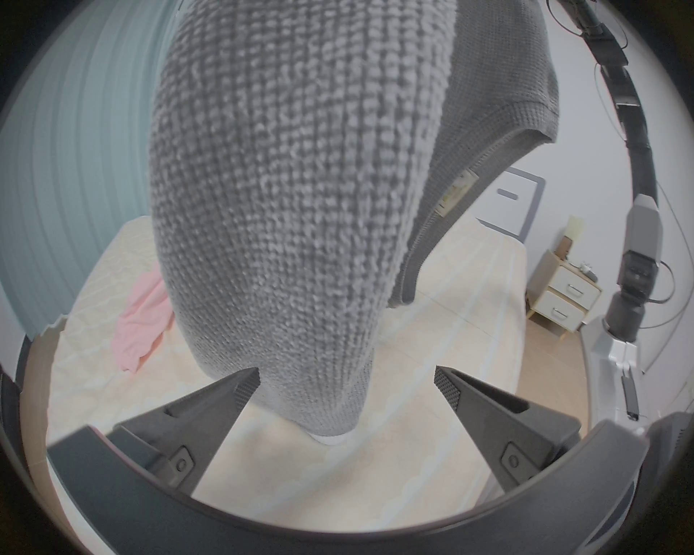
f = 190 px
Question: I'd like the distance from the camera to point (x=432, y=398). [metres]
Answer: 0.190 metres

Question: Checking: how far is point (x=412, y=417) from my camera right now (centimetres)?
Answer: 17.1 centimetres

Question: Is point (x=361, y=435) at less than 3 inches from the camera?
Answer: No

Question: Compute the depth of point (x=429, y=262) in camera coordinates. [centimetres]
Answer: 46.5 centimetres

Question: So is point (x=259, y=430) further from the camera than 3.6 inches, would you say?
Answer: Yes

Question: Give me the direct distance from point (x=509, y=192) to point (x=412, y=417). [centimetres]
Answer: 144.0 centimetres

